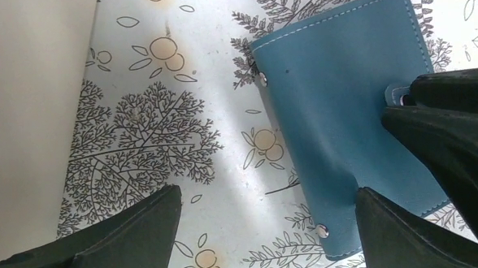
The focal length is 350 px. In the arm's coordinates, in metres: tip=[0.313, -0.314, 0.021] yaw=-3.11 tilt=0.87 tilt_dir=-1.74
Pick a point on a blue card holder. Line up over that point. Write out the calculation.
Blue card holder: pixel (337, 62)
Where the gripper would land: (262, 188)
Offset right in the picture ≈ 0.029 m
Offset up in the picture ≈ 0.056 m
Picture right, in the arm's axes = (cos(yaw), sin(yaw)) = (cos(-3.11), sin(-3.11)) = (-1.000, -0.032)
Picture up, in the arm's axes = (-sin(yaw), cos(yaw)) = (0.032, -1.000)
Move = offset right · picture right + offset up · picture up = 0.029 · (-1.000, -0.032) + 0.056 · (0.032, -1.000) = (-0.027, -0.057) m
New position = tip + move = (0.313, -0.314) + (-0.027, -0.057) = (0.286, -0.371) m
Length of the move = √((-0.027)² + (-0.057)²) = 0.063 m
Lined up before the move (within 0.02 m)? 0.063 ≥ 0.02, so no
